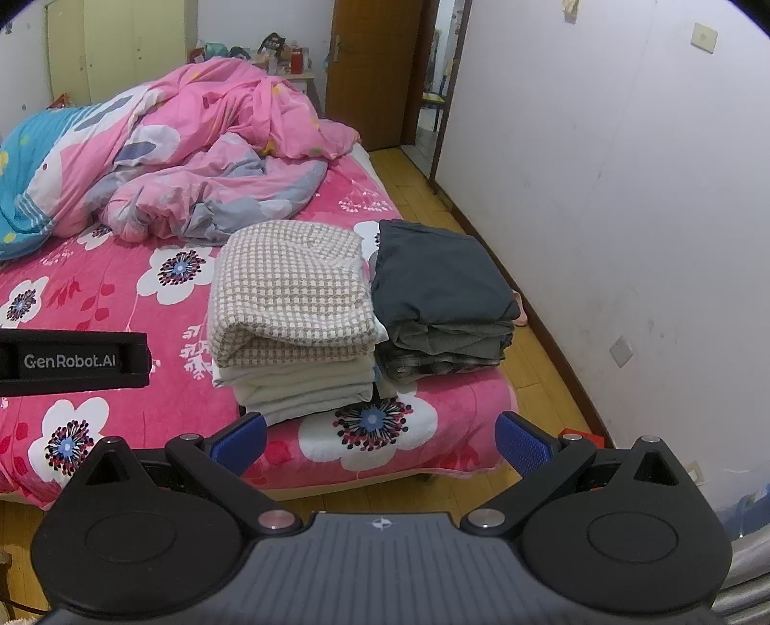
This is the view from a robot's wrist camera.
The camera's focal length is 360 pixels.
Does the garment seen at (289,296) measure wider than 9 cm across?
Yes.
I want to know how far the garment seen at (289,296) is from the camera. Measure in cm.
46.9 cm.
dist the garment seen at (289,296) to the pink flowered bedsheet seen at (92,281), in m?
0.725 m.
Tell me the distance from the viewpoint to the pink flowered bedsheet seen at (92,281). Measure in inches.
28.9 in.
